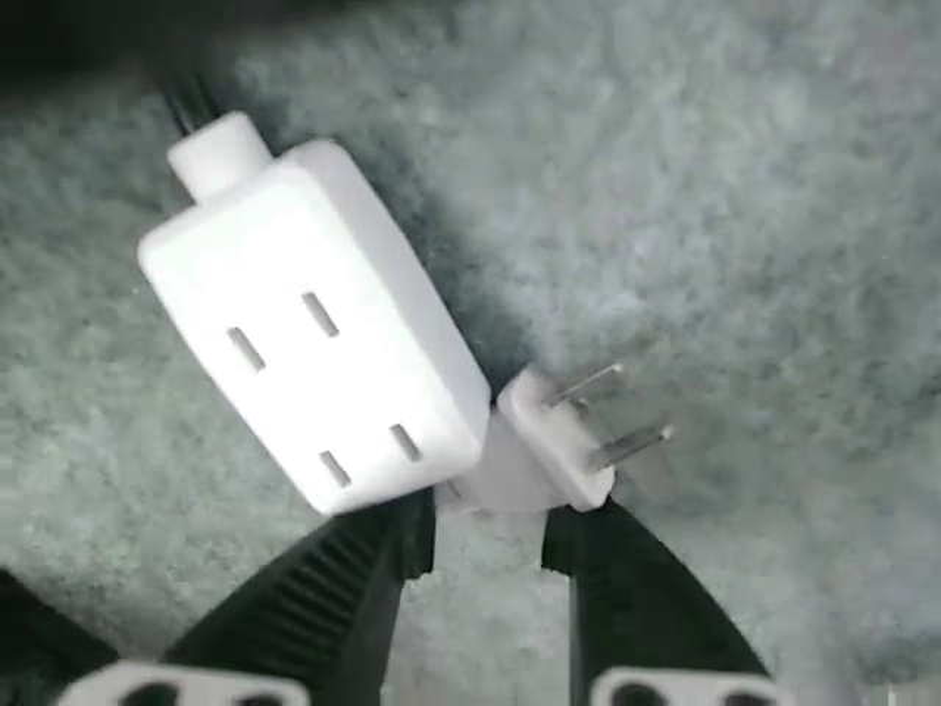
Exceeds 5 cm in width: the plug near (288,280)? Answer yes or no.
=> No.
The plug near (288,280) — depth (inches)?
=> Around 3.6 in.
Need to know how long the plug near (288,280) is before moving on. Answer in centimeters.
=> close to 6.2 cm
